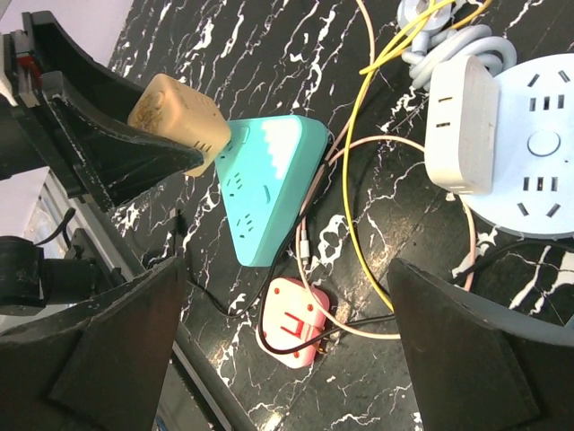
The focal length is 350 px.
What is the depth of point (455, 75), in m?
0.17
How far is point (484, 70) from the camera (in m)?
0.18
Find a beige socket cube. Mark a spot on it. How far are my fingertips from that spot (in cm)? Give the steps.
Where the fingertips would meet: at (286, 265), depth: about 14.9 cm
Beige socket cube: at (172, 111), depth: about 25.6 cm
Forward = object depth - fingertip depth = 25.6 - 14.9 = 10.7 cm
Right of the fingertips: about -8.5 cm
Down from the fingertips: about -9.8 cm
Total distance = sqrt(forward^2 + right^2 + down^2) = sqrt(10.7^2 + (-8.5)^2 + (-9.8)^2) = 16.8 cm
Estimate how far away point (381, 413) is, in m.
0.25
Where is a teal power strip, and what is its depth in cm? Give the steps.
Location: (267, 163)
Edges: (236, 251), (284, 115)
Size in the image = sqrt((284 - 236)^2 + (251 - 115)^2) = 144 px
Actual size: about 12.4 cm
Distance = focal length * actual size / size in the image = 350 * 12.4 / 144 = 30.1 cm
